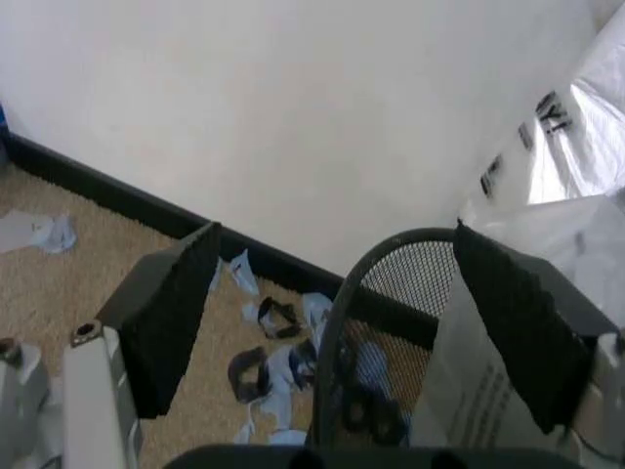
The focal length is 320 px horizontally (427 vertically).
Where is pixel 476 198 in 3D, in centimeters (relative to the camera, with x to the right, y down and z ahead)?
(18.0, -3.0, 34.8)

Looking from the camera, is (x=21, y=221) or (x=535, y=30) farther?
(x=21, y=221)

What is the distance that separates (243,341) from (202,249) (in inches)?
13.87

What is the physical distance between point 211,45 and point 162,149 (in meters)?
0.149

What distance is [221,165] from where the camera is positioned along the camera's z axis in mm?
444

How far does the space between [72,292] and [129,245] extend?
89mm

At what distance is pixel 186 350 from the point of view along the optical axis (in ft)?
0.328

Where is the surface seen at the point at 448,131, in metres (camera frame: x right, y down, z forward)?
(0.152, -0.086, 0.351)

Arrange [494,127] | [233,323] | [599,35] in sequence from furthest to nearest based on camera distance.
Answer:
[233,323] → [494,127] → [599,35]

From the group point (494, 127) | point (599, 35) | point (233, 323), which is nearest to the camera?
point (599, 35)

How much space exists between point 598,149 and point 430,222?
0.170 m

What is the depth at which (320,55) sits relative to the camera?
1.137 feet

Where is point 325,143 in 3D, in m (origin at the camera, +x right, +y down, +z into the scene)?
(0.017, -0.085, 0.392)

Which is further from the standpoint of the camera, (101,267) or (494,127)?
(101,267)

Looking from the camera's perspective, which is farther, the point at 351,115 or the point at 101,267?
the point at 101,267

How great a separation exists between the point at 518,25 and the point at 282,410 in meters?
0.400

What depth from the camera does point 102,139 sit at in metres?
0.474

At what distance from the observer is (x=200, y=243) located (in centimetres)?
11.3

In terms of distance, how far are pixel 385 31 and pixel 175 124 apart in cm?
28.5

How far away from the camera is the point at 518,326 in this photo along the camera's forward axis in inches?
3.71

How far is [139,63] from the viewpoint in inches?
15.85

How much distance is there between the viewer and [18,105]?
1.581 ft

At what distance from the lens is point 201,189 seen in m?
0.471
